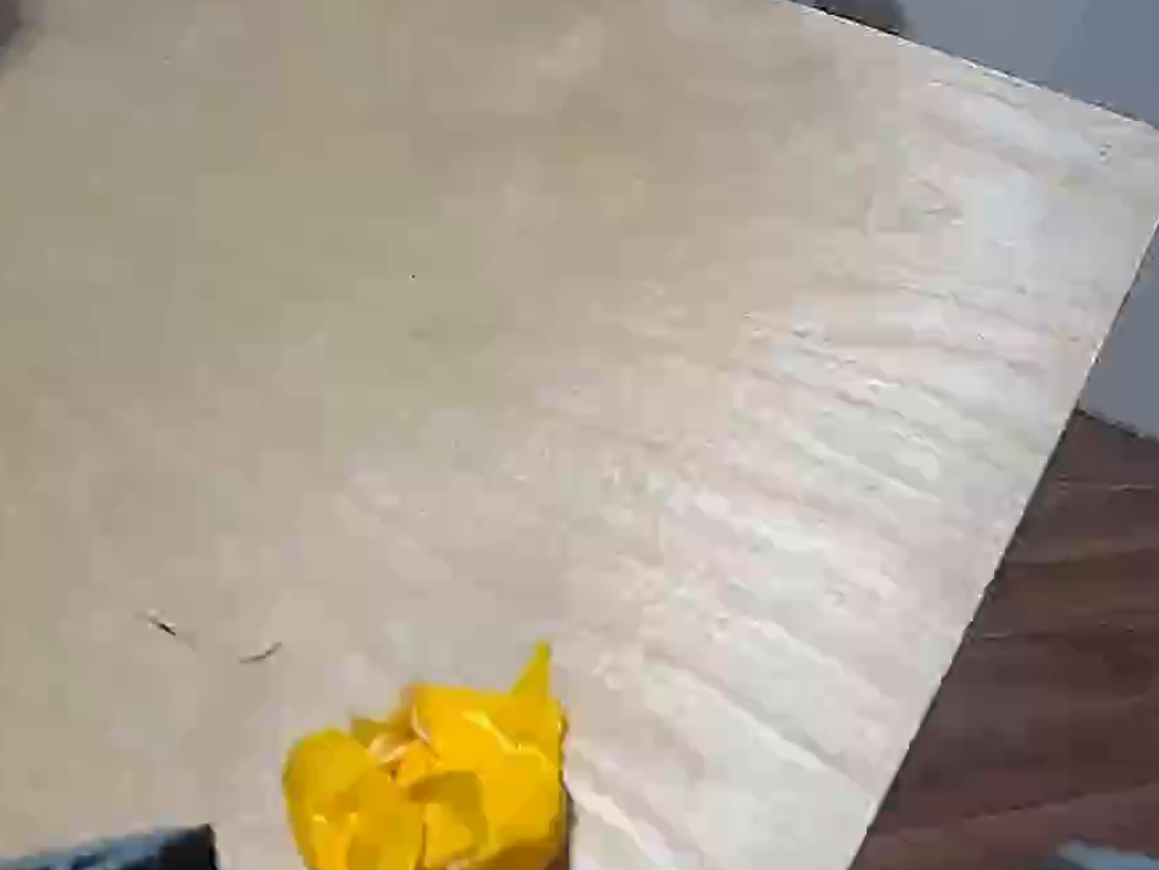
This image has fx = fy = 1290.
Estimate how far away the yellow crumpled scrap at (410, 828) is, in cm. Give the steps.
Real size ≈ 3.7 cm
Edge pixels: (304, 864), (564, 777)
Apparent size = √((564 - 304)² + (864 - 777)²) = 274 px
Depth = focal length × real size / apparent size = 1290 × 3.7 / 274 = 17.4 cm
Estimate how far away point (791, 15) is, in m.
0.507
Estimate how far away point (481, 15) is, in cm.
45.5
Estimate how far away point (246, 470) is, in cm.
25.0
